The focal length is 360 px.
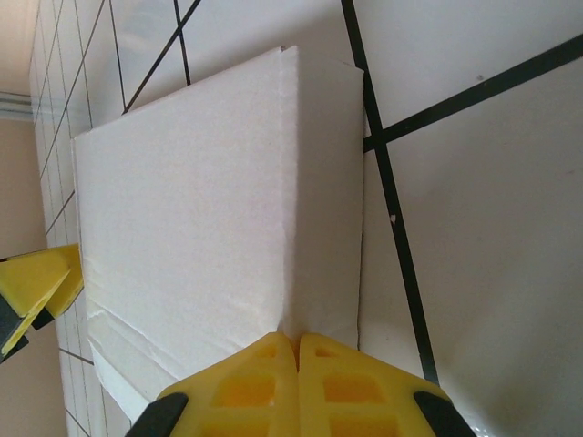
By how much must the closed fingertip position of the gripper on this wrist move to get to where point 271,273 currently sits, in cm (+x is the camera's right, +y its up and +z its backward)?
(-0.7, 2.1, -0.4)

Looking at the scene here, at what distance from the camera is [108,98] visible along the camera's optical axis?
0.942ft

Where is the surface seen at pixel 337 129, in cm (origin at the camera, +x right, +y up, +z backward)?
(1.2, 2.5, -9.5)

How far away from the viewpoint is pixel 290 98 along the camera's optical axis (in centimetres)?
8.9

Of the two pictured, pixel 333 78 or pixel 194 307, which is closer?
pixel 333 78

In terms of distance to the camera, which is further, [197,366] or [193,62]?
[193,62]

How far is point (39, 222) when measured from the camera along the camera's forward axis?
0.70 m

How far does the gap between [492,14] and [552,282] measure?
2.23 inches

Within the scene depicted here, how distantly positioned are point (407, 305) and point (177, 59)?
17.0 cm

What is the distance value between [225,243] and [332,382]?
0.06 m

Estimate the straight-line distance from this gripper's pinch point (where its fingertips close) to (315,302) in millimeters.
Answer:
14

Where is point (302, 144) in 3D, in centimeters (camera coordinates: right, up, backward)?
(0.3, 1.9, -8.9)

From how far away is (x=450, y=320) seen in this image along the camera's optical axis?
0.283ft

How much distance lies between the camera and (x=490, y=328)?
7.9cm

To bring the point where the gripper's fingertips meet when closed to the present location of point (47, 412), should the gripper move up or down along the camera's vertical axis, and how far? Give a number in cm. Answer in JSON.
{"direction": "down", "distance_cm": 30.7}

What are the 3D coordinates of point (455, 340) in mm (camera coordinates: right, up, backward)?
(39, -28, -86)

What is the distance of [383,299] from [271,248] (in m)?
0.04

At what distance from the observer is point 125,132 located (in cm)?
17.3

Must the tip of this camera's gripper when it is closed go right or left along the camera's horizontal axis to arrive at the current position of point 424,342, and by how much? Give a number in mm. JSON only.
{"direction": "right", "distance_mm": 32}

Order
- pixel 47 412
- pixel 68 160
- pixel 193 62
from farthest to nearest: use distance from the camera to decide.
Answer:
pixel 47 412, pixel 68 160, pixel 193 62

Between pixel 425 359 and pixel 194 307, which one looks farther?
pixel 194 307

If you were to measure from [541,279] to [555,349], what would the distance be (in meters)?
0.01

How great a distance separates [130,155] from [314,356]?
0.450 ft

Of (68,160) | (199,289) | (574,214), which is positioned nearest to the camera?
(574,214)

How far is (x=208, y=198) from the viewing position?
0.12 m

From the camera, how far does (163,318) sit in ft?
0.51

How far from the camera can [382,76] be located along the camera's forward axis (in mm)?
96
